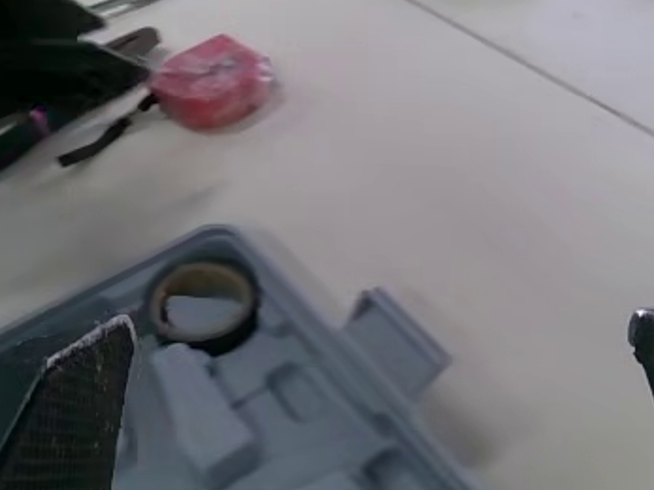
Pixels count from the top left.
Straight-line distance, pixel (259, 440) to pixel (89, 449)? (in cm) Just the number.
16.0
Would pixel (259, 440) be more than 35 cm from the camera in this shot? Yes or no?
no
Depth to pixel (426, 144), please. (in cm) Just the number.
35.3
